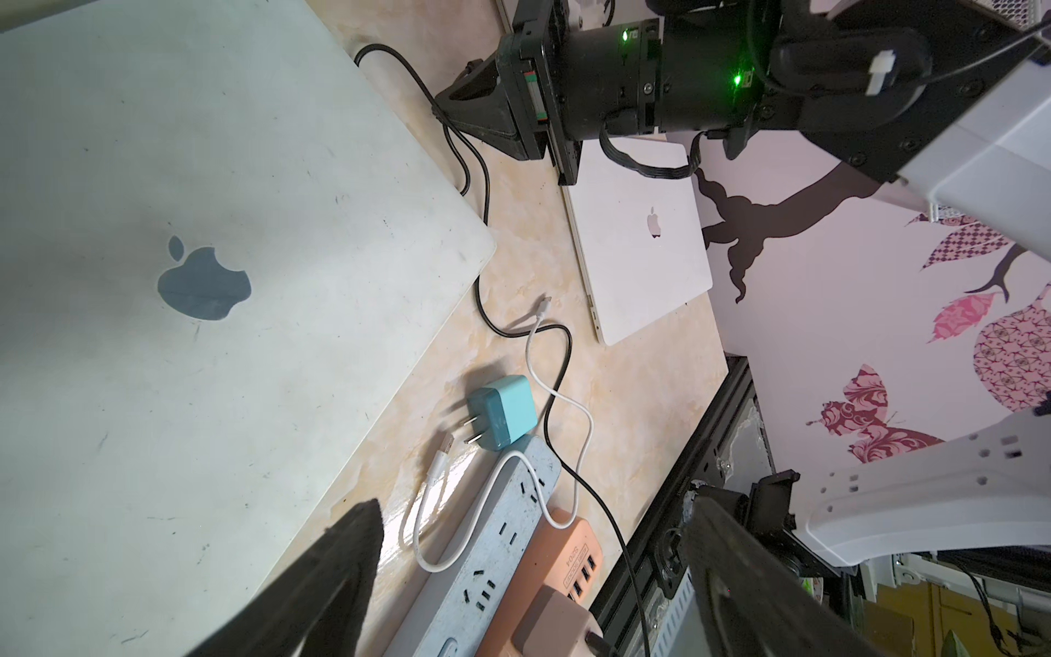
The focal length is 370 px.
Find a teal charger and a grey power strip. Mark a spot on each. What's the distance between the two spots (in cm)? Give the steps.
Teal charger: pixel (501, 402), depth ≈ 26.9 cm
Grey power strip: pixel (443, 628), depth ≈ 22.0 cm
Offset in the image plane ≈ 12.1 cm
Depth offset = 26.9 - 22.0 = 4.9 cm
Total distance = √(offset in the image plane² + depth offset²) = √(12.1² + 4.9²) = 13.1 cm
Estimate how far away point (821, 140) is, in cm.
17.0
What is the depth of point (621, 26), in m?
0.199
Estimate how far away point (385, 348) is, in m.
0.228
